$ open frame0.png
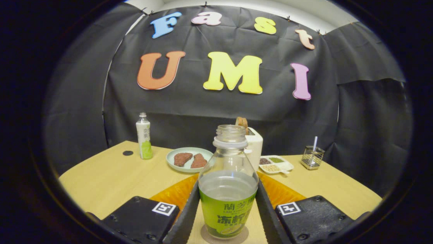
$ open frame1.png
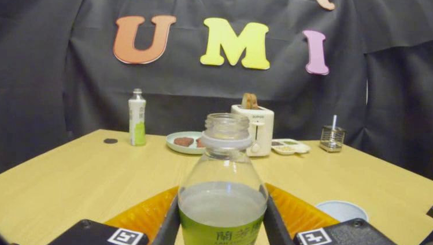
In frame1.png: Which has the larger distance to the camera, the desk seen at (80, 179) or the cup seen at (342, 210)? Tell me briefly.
The desk is deeper.
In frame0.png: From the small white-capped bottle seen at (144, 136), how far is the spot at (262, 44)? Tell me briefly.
roughly 91.1 cm
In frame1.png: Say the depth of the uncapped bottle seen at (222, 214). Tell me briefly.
The camera is 9.8 cm from the uncapped bottle seen at (222, 214).
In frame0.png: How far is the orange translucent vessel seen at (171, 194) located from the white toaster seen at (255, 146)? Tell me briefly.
Best guess: 31.3 cm.
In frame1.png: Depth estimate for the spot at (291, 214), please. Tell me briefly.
It's roughly 9.6 cm from the lens.
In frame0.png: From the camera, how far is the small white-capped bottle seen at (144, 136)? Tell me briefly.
Around 43.2 cm.
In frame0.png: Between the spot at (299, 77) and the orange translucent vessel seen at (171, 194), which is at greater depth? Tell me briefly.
Farther: the spot at (299, 77)
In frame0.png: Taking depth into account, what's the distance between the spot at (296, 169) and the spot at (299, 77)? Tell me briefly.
Close to 65.9 cm.
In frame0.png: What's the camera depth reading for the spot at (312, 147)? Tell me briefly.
It's 43.8 cm away.
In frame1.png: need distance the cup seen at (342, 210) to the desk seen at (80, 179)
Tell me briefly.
About 44.6 cm, straight-line.
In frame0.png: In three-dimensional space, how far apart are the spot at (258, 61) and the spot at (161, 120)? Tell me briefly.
69.7 cm
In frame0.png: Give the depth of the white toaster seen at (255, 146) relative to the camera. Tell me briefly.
That's 35.8 cm.
